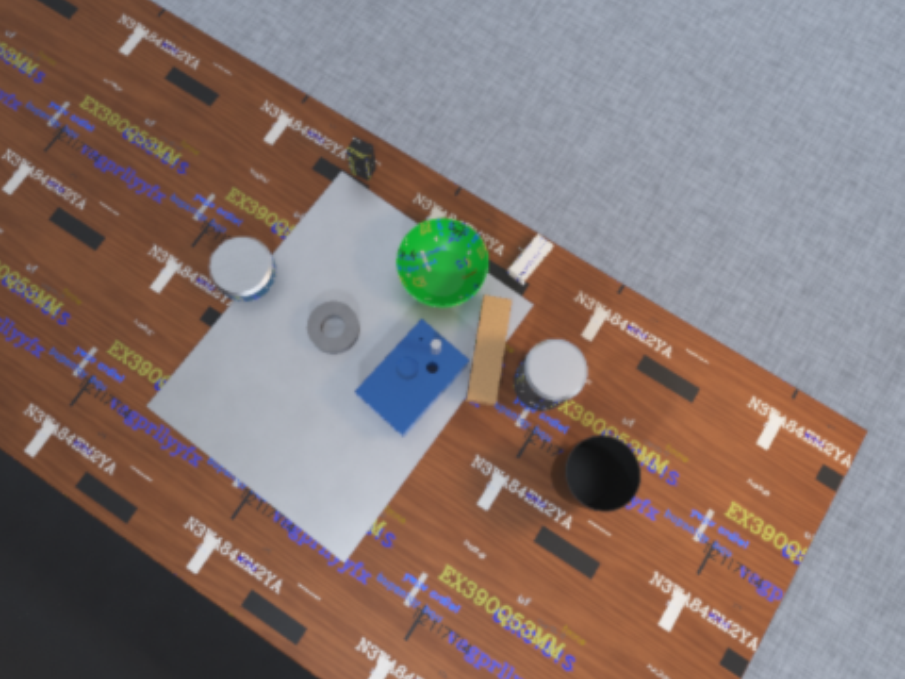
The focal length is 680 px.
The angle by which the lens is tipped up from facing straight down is 13 degrees.
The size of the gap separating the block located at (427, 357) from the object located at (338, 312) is 2 inches.
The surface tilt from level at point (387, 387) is 0 degrees.
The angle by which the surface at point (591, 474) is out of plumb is 90 degrees.
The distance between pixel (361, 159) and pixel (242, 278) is 9 inches.
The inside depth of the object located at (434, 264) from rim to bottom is 2 inches.
